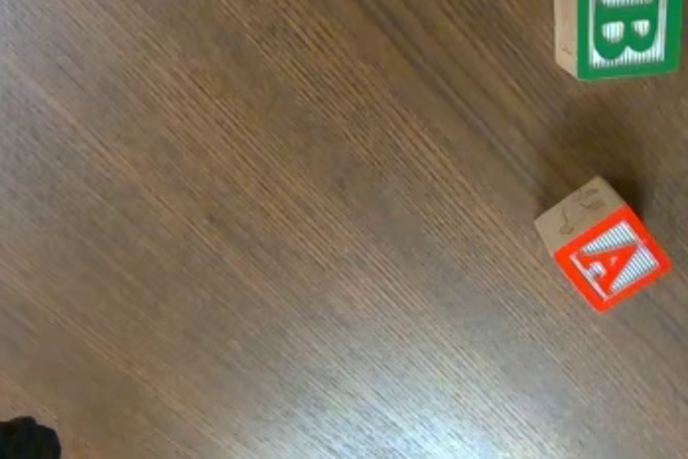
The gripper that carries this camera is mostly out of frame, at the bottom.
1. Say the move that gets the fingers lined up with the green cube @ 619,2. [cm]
7.2 centimetres to the right, 4.9 centimetres up.
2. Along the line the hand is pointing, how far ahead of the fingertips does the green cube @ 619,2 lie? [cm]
12.3 centimetres.
